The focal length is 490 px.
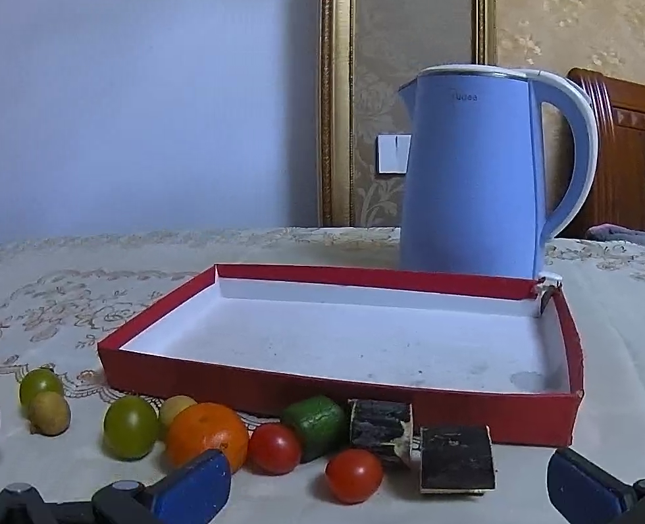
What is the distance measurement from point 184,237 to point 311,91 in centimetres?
56.4

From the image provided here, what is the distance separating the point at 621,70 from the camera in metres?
1.120

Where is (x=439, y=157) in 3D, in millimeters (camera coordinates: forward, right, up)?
(460, 110, 103)

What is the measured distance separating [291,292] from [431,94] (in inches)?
9.24

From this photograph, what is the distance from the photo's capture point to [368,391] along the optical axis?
9.95 inches

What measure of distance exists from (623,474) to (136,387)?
30.9 centimetres

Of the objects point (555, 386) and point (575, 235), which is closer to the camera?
point (555, 386)

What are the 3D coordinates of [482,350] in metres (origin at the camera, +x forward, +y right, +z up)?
(0.354, 0.121, -0.066)

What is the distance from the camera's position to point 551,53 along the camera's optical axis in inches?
43.63

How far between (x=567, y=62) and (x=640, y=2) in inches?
14.13

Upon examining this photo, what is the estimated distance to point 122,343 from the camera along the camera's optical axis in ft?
1.137

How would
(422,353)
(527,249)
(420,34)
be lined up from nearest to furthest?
(422,353) → (527,249) → (420,34)

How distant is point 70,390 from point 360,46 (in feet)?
3.185

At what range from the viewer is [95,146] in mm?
1169

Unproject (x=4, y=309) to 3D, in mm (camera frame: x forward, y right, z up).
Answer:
(517, -398, -42)

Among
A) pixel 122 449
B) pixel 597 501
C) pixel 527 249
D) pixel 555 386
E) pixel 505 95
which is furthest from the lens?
pixel 527 249

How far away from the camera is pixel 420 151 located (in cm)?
48.1

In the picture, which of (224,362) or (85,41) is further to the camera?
(85,41)

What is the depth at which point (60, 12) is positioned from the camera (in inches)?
42.15

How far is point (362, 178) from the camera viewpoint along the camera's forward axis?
1.129 meters

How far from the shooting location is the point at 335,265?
587 mm

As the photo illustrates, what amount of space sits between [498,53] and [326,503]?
3.878 ft
